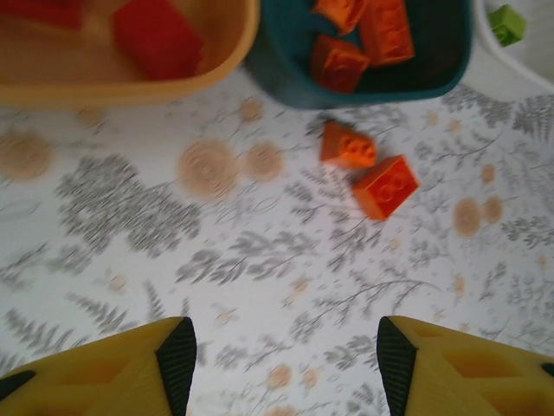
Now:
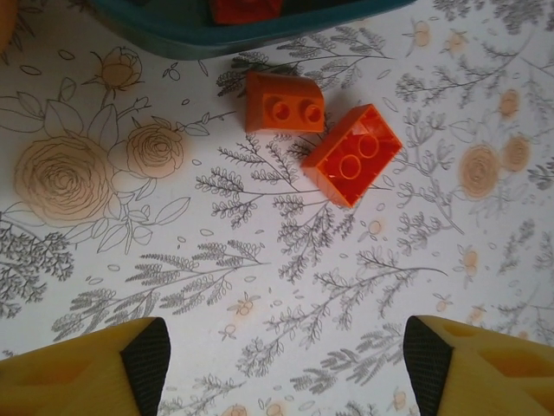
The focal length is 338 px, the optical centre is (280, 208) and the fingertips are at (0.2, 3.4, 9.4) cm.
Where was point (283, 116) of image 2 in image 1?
[353, 151]
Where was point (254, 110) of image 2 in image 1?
[330, 146]
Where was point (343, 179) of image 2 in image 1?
[381, 201]
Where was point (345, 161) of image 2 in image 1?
[384, 188]
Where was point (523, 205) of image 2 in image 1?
[498, 250]
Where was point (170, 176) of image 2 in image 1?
[270, 181]
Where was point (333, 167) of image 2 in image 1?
[376, 191]
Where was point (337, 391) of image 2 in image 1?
[356, 371]
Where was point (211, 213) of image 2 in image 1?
[290, 211]
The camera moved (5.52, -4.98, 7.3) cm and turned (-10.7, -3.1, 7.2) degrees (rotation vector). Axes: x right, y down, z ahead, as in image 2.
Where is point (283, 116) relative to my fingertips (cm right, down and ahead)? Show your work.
Same point in image 1: (353, 151)
Lens distortion: small
With the camera's turn undone = (353, 151) rotated by (10.7, 3.1, -7.2) degrees = (364, 71)
Shift in x = 364 − 283 = 81 px
Pixels from centre = 364 − 280 = 84 px
Depth = (focal length × move right − pixels from centre × move ahead) / shift = (338 × 5.52 − 84 × 7.3) / 81 = (1865.76 − 613.2) / 81 = 1252.56 / 81 = 15.5 cm
Right of the camera = (x − centre x) × depth / focal length = (283 − 280) × 15.5 / 338 = 0.1 cm
Down from the camera = (y − centre y) × depth / focal length = (116 − 208) × 15.5 / 338 = -4.2 cm
From the fingertips = (right, down, depth) − fingertips = (0.1, -4.2, 15.5) − (0.2, 3.4, 9.4) = (-0.1, -7.6, 6.1) cm
Between the fingers? no
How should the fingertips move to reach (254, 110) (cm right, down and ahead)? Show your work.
Same point in image 1: (330, 146)
Lens distortion: small
With the camera's turn undone = (330, 146) rotated by (10.7, 3.1, -7.2) degrees = (339, 69)
Shift in x = 339 − 254 = 85 px
Pixels from centre = 339 − 280 = 59 px
Depth = (focal length × move right − pixels from centre × move ahead) / shift = (338 × 5.52 − 59 × 7.3) / 85 = (1865.76 − 430.7) / 85 = 1435.06 / 85 = 16.9 cm
Right of the camera = (x − centre x) × depth / focal length = (254 − 280) × 16.9 / 338 = -1.3 cm
Down from the camera = (y − centre y) × depth / focal length = (110 − 208) × 16.9 / 338 = -4.9 cm
From the fingertips = (right, down, depth) − fingertips = (-1.3, -4.9, 16.9) − (0.2, 3.4, 9.4) = (-1.5, -8.3, 7.5) cm
Between the fingers? no
